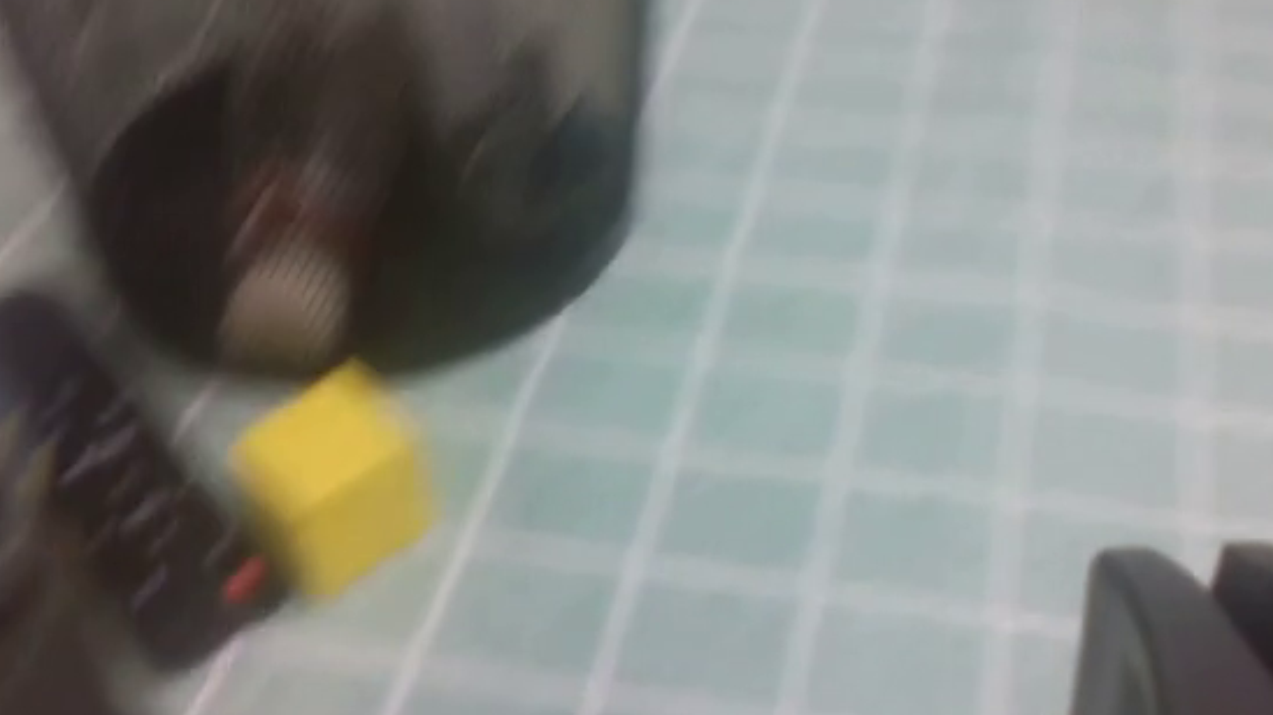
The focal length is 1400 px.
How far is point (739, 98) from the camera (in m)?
0.536
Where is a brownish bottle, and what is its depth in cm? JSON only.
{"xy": [300, 224], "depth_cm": 38.5}
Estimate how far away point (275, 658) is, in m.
0.368
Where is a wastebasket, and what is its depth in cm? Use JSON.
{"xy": [398, 68], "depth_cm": 35.5}
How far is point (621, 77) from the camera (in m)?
0.422
